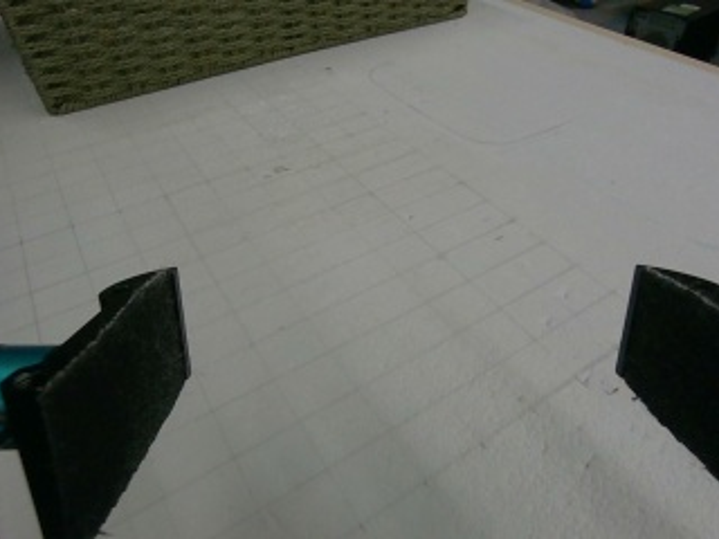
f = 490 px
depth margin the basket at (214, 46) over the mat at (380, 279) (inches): 5.5
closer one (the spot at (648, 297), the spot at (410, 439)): spot at (648, 297)
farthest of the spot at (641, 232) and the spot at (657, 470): spot at (641, 232)
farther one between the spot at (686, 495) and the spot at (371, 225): spot at (371, 225)
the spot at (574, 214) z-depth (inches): 9.9
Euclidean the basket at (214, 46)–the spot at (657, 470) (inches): 14.4
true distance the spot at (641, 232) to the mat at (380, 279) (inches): 5.3
